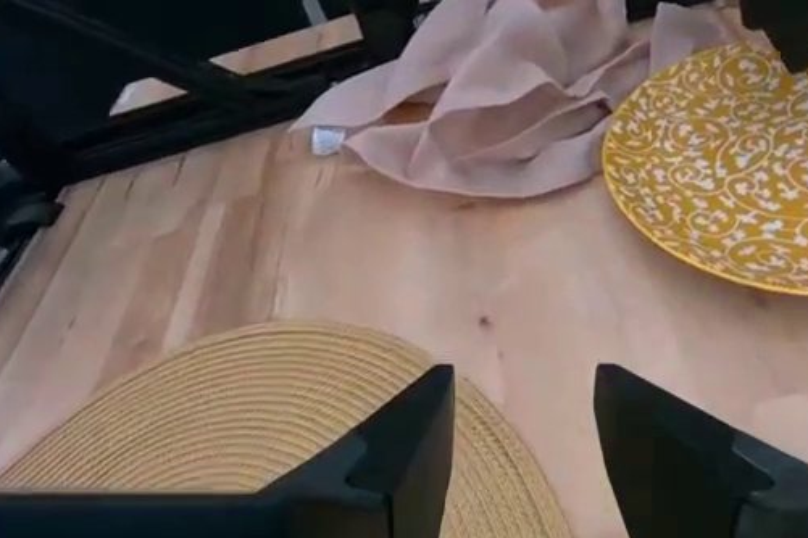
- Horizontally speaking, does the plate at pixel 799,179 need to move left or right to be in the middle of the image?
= left
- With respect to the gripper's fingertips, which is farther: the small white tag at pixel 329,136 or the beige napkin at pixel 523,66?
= small white tag
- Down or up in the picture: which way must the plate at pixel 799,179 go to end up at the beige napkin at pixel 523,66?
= up
